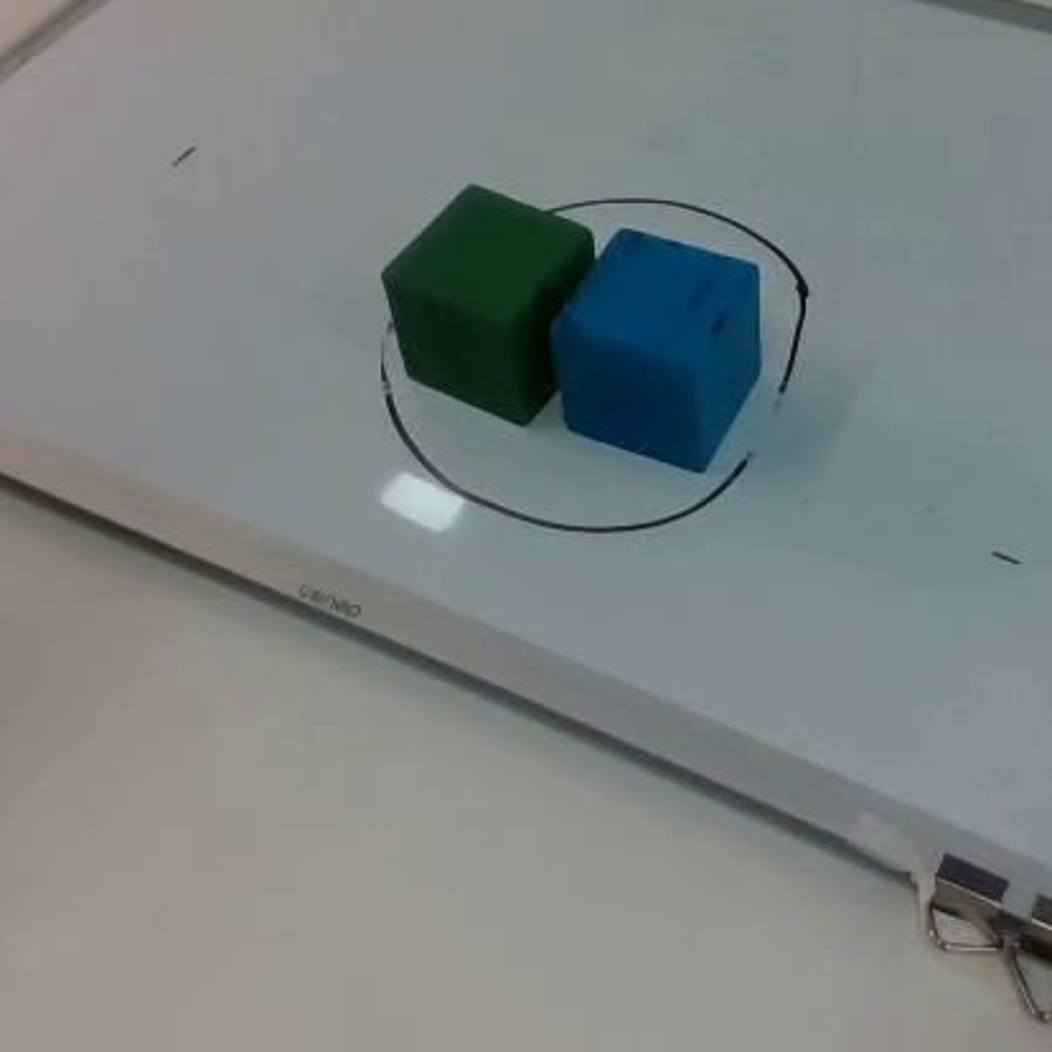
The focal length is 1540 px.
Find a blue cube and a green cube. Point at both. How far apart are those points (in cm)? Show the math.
Blue cube: at (659, 334), depth ≈ 46.1 cm
Green cube: at (478, 288), depth ≈ 47.7 cm
Offset across the image ≈ 5.8 cm
Depth offset = 47.7 - 46.1 = 1.6 cm
Distance = √(offset across the image² + depth offset²) = √(5.8² + 1.6²) = 6.0 cm
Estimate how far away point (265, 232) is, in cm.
57.5
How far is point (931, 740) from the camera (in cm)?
42.8
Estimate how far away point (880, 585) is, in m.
0.463
